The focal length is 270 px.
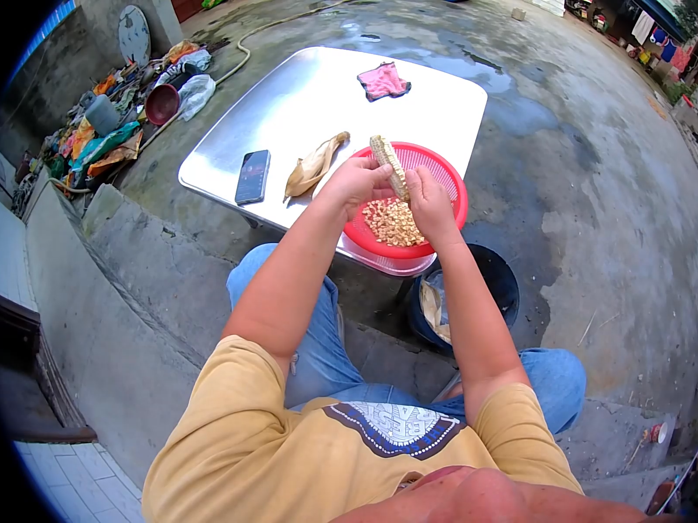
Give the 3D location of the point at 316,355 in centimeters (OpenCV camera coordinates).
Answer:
(-5.5, 15.2, 41.6)

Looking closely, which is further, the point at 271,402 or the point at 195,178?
the point at 195,178

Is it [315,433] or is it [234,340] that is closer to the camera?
[315,433]

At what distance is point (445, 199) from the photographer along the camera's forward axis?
1.241ft

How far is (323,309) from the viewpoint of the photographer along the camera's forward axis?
17.29 inches

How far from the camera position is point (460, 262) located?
355 millimetres

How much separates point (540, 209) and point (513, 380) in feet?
3.841

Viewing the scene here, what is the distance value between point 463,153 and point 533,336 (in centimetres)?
82.7

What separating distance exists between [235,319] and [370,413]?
0.201 m

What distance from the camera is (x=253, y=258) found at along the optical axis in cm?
39.8

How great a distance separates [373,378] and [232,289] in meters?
0.495

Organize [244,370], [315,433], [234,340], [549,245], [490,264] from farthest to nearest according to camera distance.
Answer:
[549,245], [490,264], [234,340], [244,370], [315,433]

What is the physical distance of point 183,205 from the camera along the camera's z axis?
1.223m

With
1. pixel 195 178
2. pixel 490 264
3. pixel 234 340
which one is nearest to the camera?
pixel 234 340

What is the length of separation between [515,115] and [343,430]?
1.947 metres

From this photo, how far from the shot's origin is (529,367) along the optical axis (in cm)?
33.9

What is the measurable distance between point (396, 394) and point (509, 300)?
1.576 ft

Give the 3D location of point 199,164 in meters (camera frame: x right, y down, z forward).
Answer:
(-0.448, -0.280, 0.666)

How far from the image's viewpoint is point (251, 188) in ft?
1.958

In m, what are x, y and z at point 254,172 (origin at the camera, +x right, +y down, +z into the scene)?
(-0.237, -0.217, 0.610)

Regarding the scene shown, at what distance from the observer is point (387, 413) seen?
0.298m

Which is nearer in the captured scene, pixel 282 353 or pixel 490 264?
pixel 282 353

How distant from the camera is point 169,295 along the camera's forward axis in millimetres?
848
